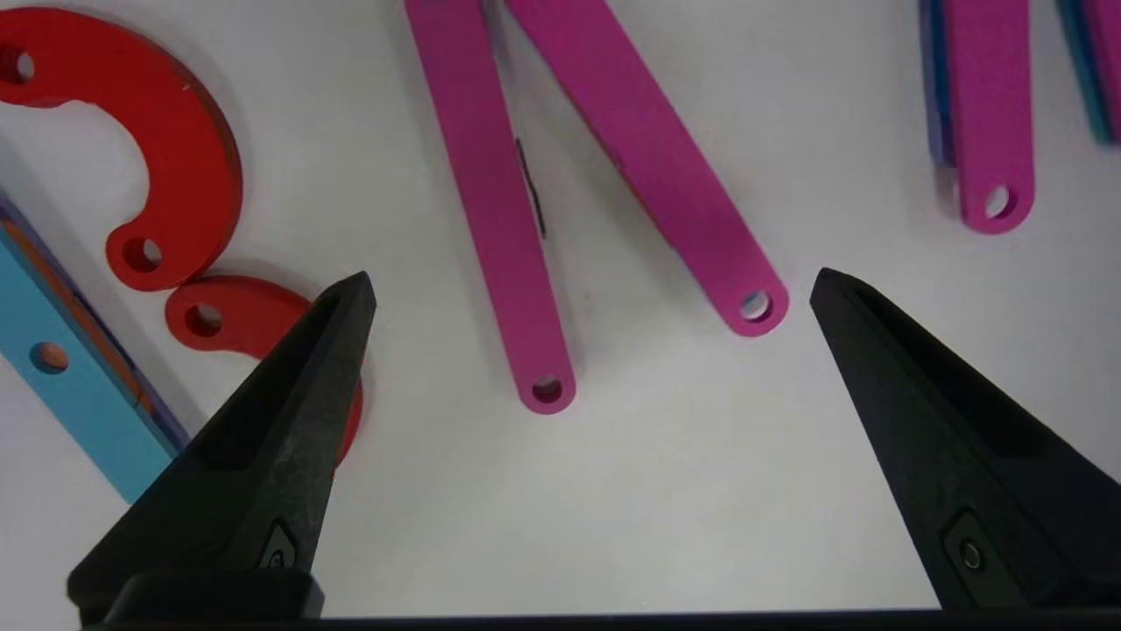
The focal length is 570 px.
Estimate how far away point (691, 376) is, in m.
0.18
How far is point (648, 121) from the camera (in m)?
0.15
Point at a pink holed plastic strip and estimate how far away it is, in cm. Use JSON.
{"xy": [1010, 172], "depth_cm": 15.8}
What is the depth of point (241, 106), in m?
0.15
